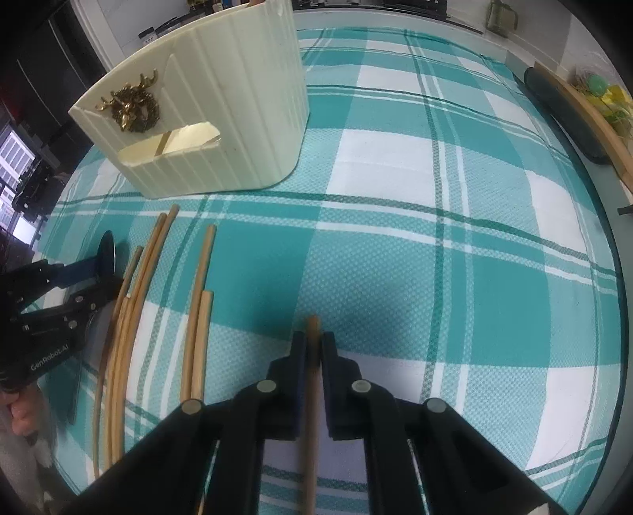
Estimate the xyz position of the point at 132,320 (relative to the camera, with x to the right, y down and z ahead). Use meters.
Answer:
(-0.127, 0.032, 0.136)

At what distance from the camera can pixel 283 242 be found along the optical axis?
148mm

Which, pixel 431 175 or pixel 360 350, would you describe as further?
pixel 431 175

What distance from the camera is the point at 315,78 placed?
226mm

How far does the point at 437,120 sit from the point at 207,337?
0.867ft

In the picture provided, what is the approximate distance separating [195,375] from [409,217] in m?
0.16

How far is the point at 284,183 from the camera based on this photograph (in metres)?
0.17

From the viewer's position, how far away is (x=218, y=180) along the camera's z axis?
156 millimetres

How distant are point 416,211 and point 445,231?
0.076 feet

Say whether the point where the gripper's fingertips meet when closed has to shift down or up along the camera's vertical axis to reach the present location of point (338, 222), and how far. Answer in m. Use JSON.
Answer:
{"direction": "up", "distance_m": 0.068}

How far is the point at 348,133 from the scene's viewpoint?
0.18 m

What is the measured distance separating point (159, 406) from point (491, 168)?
30.8 cm

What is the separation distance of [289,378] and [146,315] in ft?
0.41

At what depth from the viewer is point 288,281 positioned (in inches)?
5.46

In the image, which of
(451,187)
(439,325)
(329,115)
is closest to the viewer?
(439,325)

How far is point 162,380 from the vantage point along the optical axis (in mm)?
124

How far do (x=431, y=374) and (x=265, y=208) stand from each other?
0.14 meters

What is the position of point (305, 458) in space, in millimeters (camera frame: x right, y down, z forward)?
(-3, 98, 102)

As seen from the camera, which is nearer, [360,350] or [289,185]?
[360,350]

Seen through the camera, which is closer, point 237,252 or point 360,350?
point 360,350

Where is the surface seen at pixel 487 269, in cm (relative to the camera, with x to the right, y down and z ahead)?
(11.1, -0.3, 12.5)

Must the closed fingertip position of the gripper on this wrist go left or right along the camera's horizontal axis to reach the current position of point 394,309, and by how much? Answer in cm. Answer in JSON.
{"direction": "right", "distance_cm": 4.3}

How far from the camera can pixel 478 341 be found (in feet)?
0.37

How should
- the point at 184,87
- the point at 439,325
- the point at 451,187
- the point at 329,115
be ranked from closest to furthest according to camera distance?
the point at 184,87 < the point at 439,325 < the point at 451,187 < the point at 329,115

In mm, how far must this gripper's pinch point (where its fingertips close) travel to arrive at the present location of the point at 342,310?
23

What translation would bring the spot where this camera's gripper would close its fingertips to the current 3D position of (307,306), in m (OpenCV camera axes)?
(-0.004, -0.019, 0.003)

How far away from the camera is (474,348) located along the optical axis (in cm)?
11.1
